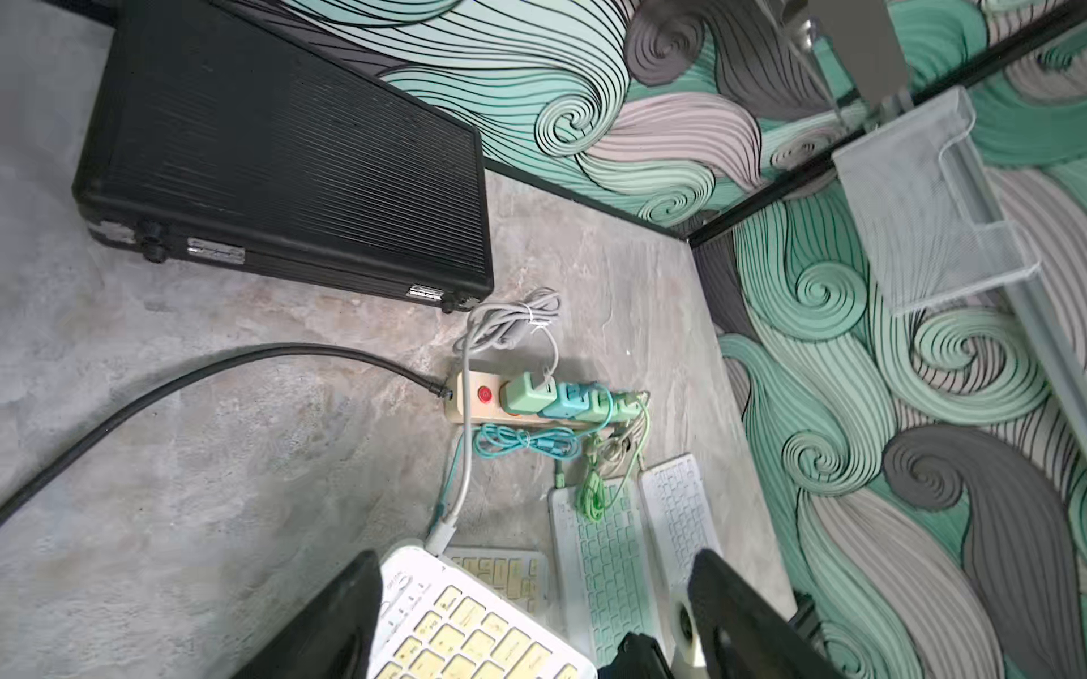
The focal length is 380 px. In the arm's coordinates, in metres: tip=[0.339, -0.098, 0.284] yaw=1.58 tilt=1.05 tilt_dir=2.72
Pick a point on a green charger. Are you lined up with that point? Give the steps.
Green charger: at (526, 390)
Where the gripper would land, going straight down: (327, 544)
Gap right in the picture ≈ 0.136 m
Gap up in the picture ≈ 0.125 m
Picture right, in the arm's axes = (cos(yaw), sin(yaw)) = (cos(1.58), sin(1.58)) = (-0.009, 1.000)
Picture up, in the arm's axes = (-sin(yaw), cos(yaw)) = (-1.000, -0.009)
Move = gap right × picture right + gap up × picture up = 0.136 × (-0.009, 1.000) + 0.125 × (-1.000, -0.009) = (-0.126, 0.135) m
Goal = tip + move = (0.339, -0.098) + (-0.126, 0.135) = (0.213, 0.037) m
Length of the move = √((-0.126)² + 0.135²) = 0.185 m
Lined up (within 0.02 m)? 0.185 ≥ 0.02, so no
